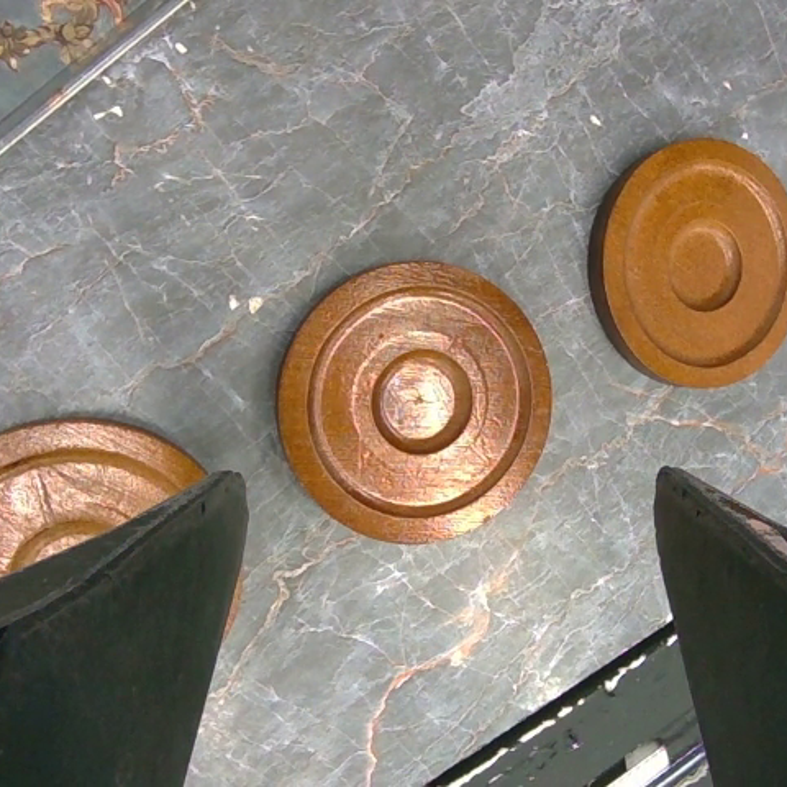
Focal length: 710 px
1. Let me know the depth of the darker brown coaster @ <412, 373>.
Close to 27.5 cm.
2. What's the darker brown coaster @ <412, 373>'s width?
About 10.8 cm.
